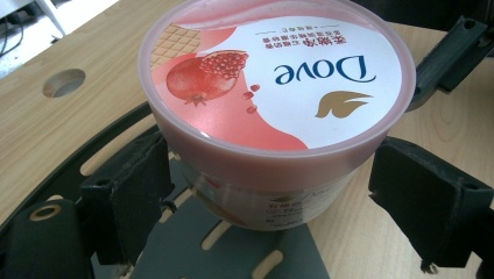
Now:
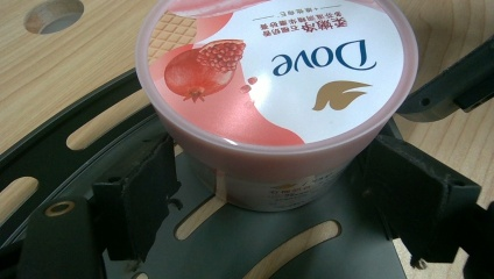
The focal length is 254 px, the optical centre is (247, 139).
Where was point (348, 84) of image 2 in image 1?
moved
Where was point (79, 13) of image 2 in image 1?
[82, 78]
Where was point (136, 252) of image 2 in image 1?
on the gripper
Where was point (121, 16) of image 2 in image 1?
[113, 78]
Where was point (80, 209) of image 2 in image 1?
on the gripper
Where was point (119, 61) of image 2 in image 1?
[114, 110]
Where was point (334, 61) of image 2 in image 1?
moved
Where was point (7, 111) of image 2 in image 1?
[37, 154]
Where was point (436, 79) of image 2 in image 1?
moved
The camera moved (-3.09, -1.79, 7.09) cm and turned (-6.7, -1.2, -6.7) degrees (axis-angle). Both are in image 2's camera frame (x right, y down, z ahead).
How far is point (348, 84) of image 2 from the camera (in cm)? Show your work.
Match in image 1: it moved, so can't triangulate
Depth by eye ≈ 7.8 cm
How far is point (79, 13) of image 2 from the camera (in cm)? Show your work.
Match in image 1: (82, 78)
Lens distortion: small
Corrected for the turn = (82, 78) rotated by (6.7, 1.2, 6.7) degrees = (93, 27)
Disparity in x = 93 − 79 = 14 px
Pixels from centre = 93 − 247 = -154 px
Depth = (focal length × move right − pixels from centre × move ahead) / disparity = (254 × (-3.09) − (-154) × 7.09) / 14 = (-784.86 − (-1091.86)) / 14 = 307 / 14 = 21.9 cm
